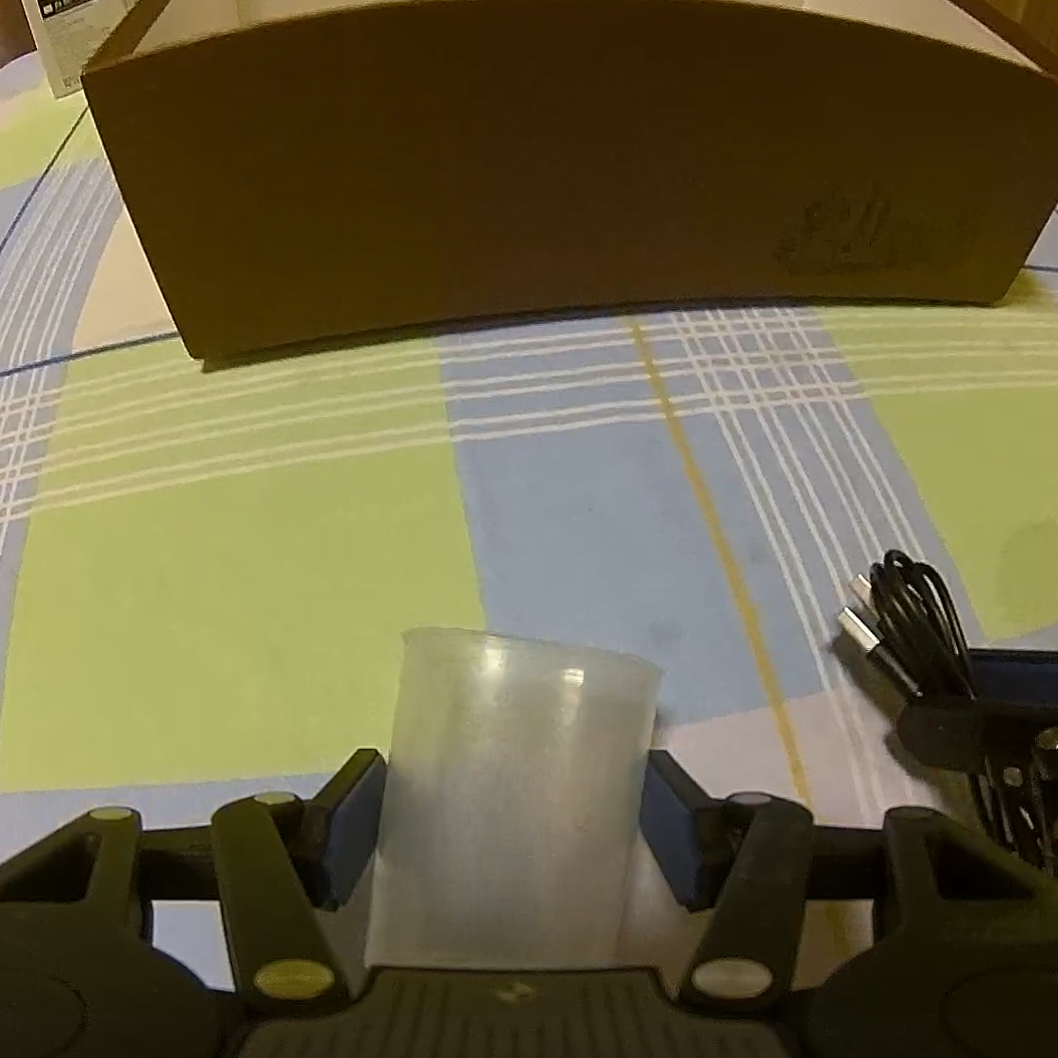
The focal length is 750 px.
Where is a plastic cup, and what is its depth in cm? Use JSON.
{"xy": [510, 813], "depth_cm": 12.9}
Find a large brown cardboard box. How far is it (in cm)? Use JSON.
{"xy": [360, 138], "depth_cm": 17.6}
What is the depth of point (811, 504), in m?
0.216
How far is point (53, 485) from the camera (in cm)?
21.9
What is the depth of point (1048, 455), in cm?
22.9
